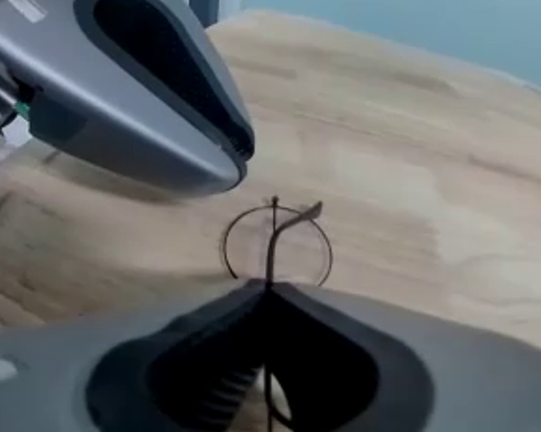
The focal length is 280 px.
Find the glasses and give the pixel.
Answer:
(277, 240)

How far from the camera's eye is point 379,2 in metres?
0.660

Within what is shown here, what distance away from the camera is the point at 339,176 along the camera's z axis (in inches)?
8.50

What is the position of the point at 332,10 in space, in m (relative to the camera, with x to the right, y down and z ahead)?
(0.199, -0.623, 0.708)

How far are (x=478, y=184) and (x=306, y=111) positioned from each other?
0.182 m

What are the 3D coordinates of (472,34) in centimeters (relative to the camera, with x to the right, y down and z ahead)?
(65.6, -53.4, 65.9)

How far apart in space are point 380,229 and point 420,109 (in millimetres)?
220

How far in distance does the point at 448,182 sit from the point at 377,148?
7.1 cm

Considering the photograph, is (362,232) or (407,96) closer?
(362,232)

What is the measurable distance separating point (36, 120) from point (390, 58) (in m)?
0.511

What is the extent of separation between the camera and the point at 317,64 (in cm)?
36.1

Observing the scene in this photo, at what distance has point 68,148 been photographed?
0.095m

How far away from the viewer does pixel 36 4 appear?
0.211 feet

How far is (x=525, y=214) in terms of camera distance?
0.212 m

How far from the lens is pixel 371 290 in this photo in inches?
6.25

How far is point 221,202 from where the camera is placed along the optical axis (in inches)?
7.27

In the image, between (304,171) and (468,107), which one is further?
(468,107)

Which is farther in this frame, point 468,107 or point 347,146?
point 468,107
